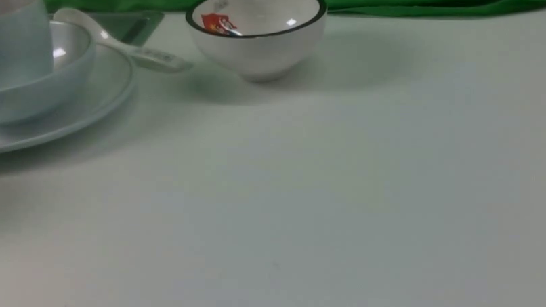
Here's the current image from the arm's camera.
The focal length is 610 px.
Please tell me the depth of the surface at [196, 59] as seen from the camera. around 56.5 cm
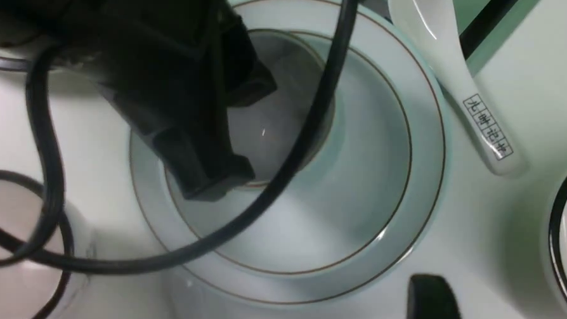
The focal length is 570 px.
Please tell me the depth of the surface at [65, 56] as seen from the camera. around 18.4 cm
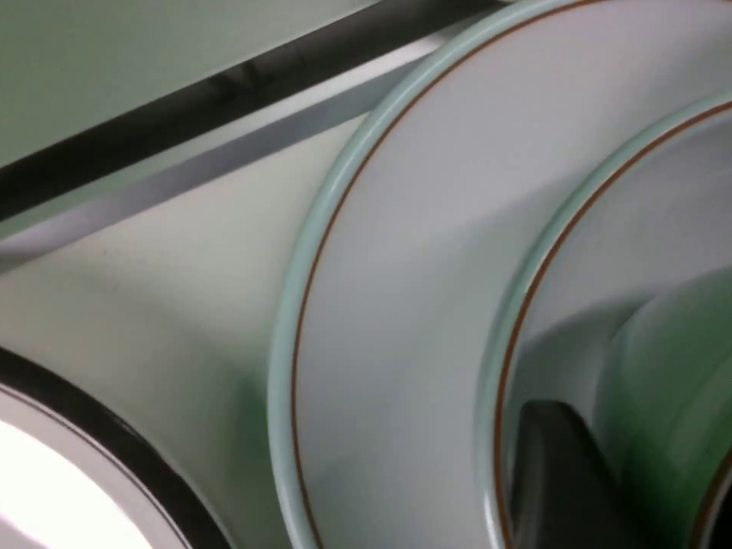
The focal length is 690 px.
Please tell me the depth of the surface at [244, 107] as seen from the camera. around 14.9 cm
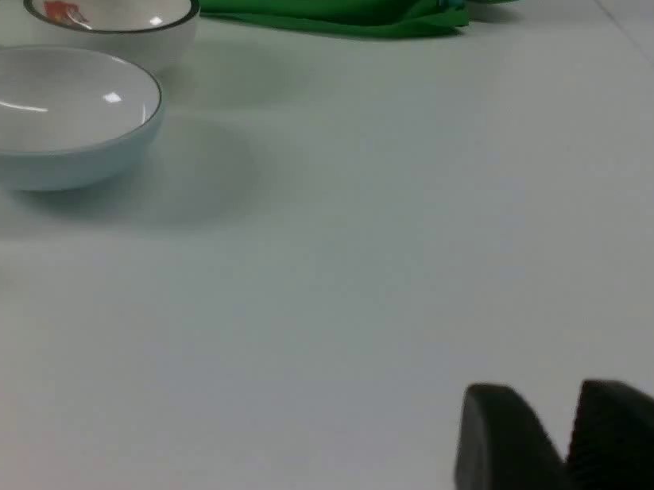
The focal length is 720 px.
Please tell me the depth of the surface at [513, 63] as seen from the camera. around 59.2 cm
